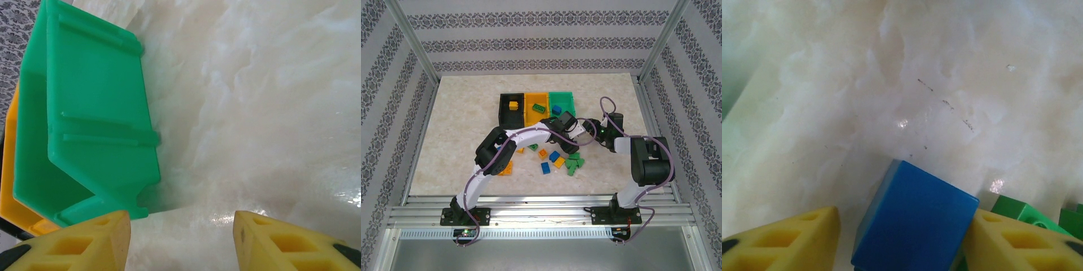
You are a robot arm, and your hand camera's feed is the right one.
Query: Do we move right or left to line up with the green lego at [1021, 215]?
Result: right
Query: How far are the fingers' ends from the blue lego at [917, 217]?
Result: approximately 2.1 cm
